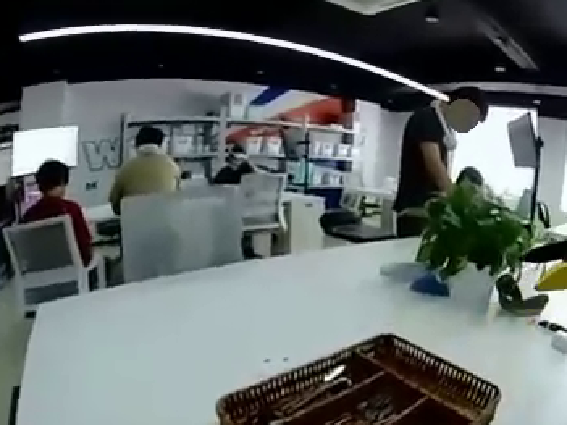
**Could you estimate how far the brown wicker divided cutlery basket seen at [359, 417] is from the camera in centimetres?**
41

**Depth check: is point [117, 160] in front of the white table seen at [157, 354] from the camera's point of view?**
no

**Next: point [120, 155] or point [304, 68], which is closer to the camera?**
point [120, 155]

**Say the depth of point [558, 196]. I need it in centimetres.**
379

**Which is the more distant of point [298, 281] and point [275, 180]?**
point [275, 180]

